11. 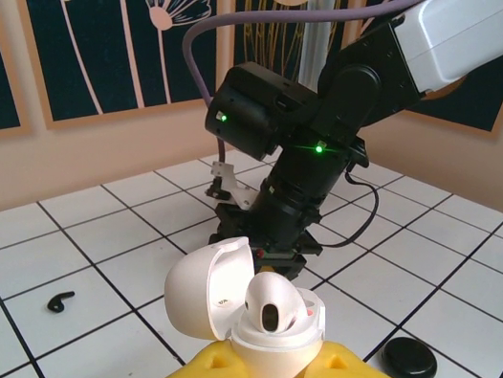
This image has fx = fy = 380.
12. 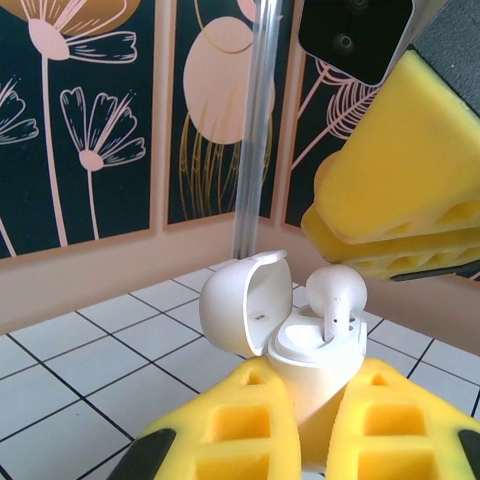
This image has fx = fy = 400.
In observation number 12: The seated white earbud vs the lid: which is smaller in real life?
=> seated white earbud
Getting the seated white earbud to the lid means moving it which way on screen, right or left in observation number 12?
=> left
